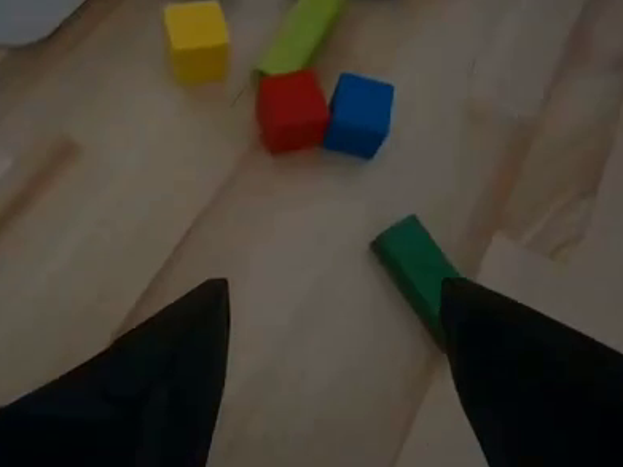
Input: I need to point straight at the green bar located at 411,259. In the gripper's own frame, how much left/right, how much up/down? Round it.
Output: right 5 cm and down 5 cm
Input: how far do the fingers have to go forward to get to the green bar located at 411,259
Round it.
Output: ~13 cm
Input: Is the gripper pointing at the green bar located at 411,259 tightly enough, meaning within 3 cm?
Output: no
